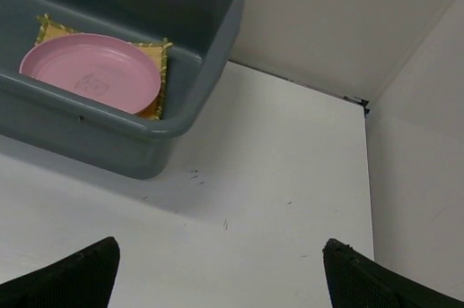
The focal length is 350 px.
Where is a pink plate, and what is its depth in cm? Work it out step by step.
Pixel: (101, 68)
Edges: (38, 45), (159, 88)
Span in pixels = sqrt((159 - 38)^2 + (88 - 45)^2) = 128 px
Actual span ≈ 19.3 cm
Depth = focal length * actual span / span in pixels = 350 * 19.3 / 128 = 52.8 cm
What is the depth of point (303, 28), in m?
0.635
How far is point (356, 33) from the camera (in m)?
0.624
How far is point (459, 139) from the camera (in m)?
0.465
